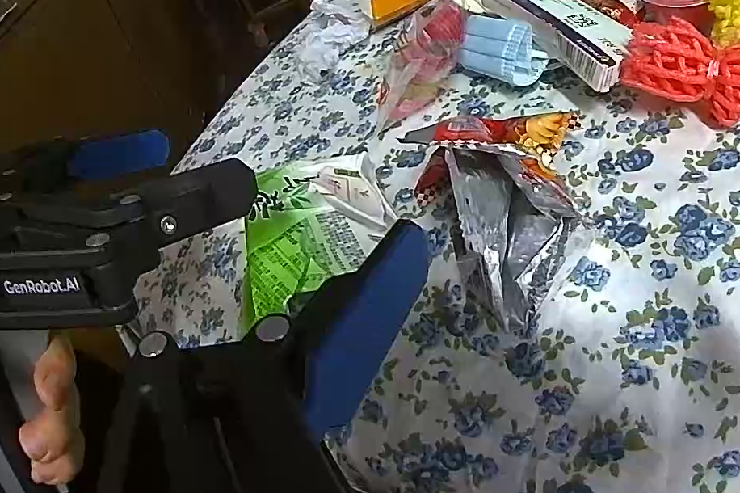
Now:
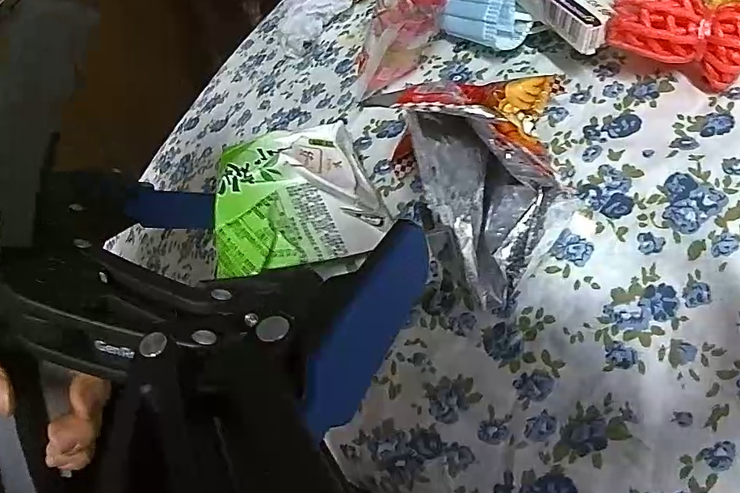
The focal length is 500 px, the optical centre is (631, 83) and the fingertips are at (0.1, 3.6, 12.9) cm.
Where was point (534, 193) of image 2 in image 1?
[555, 223]
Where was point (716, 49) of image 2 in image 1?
[724, 88]
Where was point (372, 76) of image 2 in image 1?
[393, 107]
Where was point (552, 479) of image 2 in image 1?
[572, 488]
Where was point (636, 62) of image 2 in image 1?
[648, 100]
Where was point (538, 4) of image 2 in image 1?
[555, 43]
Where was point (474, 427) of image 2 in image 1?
[498, 440]
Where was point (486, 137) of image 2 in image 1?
[514, 172]
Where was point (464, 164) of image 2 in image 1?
[493, 196]
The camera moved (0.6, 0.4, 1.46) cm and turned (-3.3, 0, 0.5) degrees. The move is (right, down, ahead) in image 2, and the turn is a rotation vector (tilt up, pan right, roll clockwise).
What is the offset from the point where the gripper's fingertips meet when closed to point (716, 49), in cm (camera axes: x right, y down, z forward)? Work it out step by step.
In image 1: (724, 88)
Lens distortion: small
With the camera's turn undone = (724, 88) rotated by (3.3, 0, -0.5) degrees = (724, 58)
Parallax in y = 58 - 49 = 9 px, too small to triangulate
Depth by eye ≈ 22.1 cm
Right of the camera = (x - centre x) * depth / focal length = (716 - 631) * 22.1 / 500 = 3.8 cm
Down from the camera = (y - centre y) * depth / focal length = (49 - 83) * 22.1 / 500 = -1.5 cm
From the fingertips = (right, down, depth) - fingertips = (3.8, -1.5, 22.1) - (0.1, 3.6, 12.9) = (3.7, -5.1, 9.2) cm
Is that point where the fingertips would close? no
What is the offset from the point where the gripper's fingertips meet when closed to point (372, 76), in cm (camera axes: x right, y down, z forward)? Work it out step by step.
In image 1: (393, 107)
Lens distortion: too large to triangulate
Depth by eye ≈ 24.7 cm
Right of the camera ≈ -14.2 cm
Down from the camera ≈ -0.4 cm
From the fingertips = (right, down, depth) - fingertips = (-14.2, -0.4, 24.7) - (0.1, 3.6, 12.9) = (-14.3, -4.0, 11.8) cm
Is that point where the fingertips would close? no
